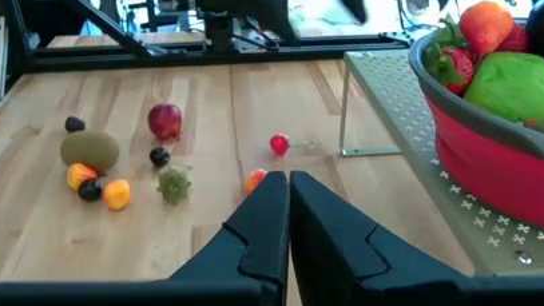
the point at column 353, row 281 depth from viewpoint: 6.0 centimetres
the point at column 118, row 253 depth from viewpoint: 42.6 centimetres
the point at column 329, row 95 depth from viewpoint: 69.9 centimetres
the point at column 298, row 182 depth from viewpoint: 9.9 centimetres
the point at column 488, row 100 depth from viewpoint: 26.4 centimetres
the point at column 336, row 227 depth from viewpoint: 7.5 centimetres
